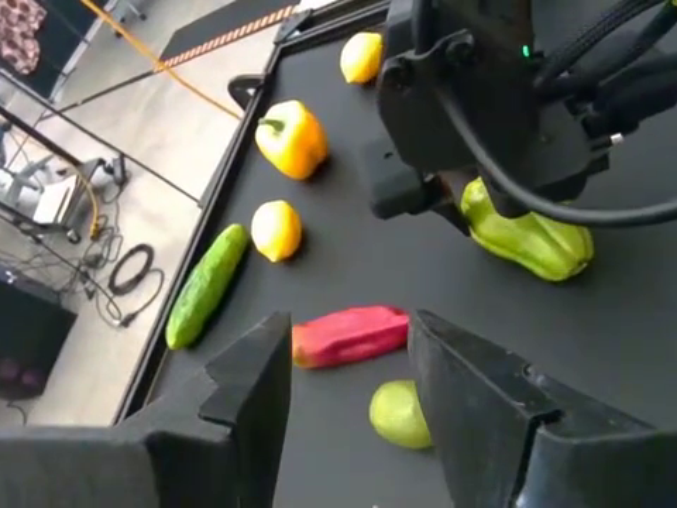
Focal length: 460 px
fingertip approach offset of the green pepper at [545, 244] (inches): 8.3
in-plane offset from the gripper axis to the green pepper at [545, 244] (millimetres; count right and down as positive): [157, 46]
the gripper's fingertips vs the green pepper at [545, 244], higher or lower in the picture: lower
